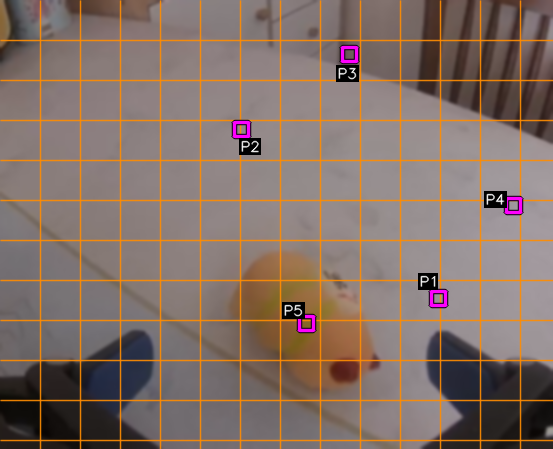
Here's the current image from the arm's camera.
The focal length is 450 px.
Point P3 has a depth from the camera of 44.1 inches.
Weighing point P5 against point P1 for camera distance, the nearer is point P5.
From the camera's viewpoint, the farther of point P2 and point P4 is point P2.
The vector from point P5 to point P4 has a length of 7.8 inches.
